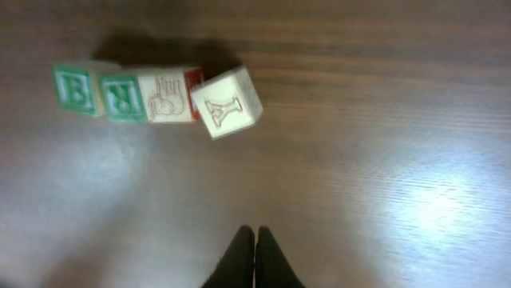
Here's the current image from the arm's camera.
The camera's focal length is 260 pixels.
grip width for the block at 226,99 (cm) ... 3.6
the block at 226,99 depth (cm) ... 14.2
